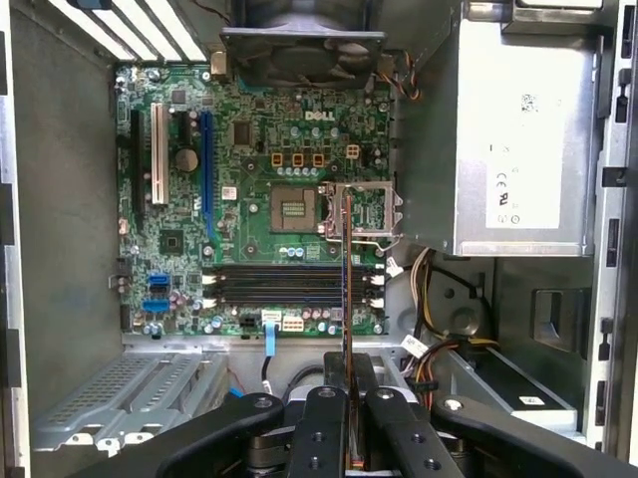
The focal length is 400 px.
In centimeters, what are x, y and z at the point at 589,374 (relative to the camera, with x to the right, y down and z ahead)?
(15.4, 7.5, 22.3)

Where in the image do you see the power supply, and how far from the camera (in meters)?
(518,139), 0.219 meters

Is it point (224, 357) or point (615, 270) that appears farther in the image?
point (224, 357)

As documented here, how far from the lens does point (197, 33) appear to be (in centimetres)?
28.7

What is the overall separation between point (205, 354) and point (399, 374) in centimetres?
18.1

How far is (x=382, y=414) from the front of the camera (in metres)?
0.103

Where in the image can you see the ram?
(348,270)

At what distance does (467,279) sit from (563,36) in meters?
0.224

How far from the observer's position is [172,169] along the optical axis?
0.353 meters

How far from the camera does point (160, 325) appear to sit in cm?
36.4

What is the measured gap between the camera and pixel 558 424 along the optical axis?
0.231 meters

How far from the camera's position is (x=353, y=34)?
21.0 centimetres

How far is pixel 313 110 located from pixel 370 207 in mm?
102

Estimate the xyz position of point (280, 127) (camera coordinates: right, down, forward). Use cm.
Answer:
(-3.5, -10.4, 35.4)

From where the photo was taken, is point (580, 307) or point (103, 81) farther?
point (103, 81)

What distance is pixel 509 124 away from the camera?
21.8cm

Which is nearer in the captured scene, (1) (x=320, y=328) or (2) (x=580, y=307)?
(2) (x=580, y=307)

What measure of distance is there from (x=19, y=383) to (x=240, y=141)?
23.7 cm

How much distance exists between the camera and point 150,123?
0.349 m
